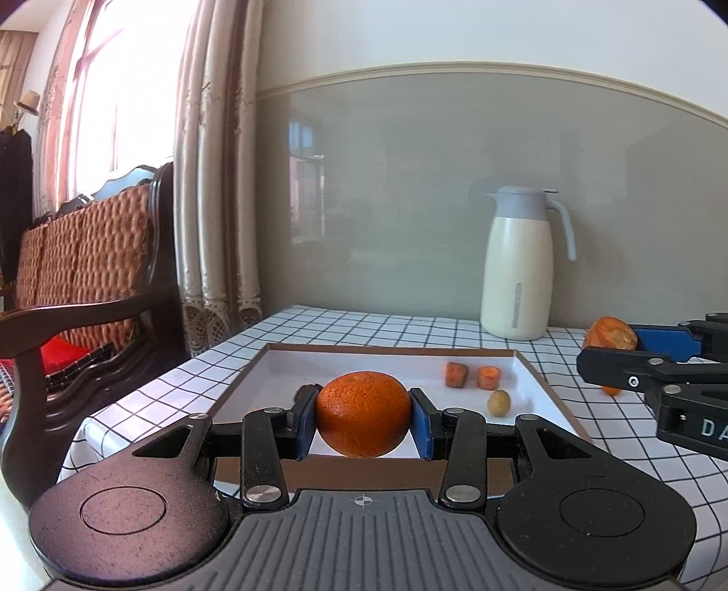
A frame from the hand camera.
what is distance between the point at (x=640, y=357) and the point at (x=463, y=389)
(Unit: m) I'd say 0.303 m.
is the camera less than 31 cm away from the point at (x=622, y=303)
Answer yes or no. no
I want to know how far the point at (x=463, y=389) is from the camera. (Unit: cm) It's 40.8 cm away.
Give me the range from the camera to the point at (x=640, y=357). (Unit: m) It's 0.115 m away.
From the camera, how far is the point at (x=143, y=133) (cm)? Somewhere near 100.7 cm.
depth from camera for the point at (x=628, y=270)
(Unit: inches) The point at (x=628, y=270) sits about 22.6 in away.
